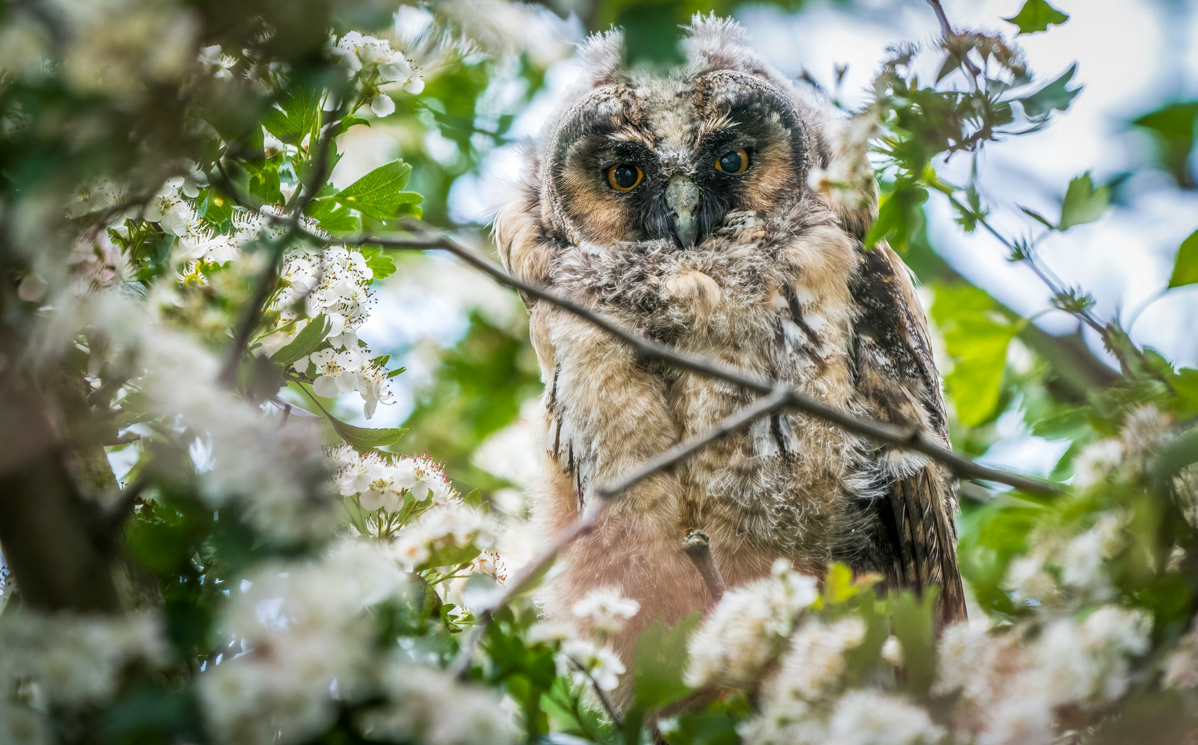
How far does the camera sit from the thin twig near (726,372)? Approx. 398 mm.
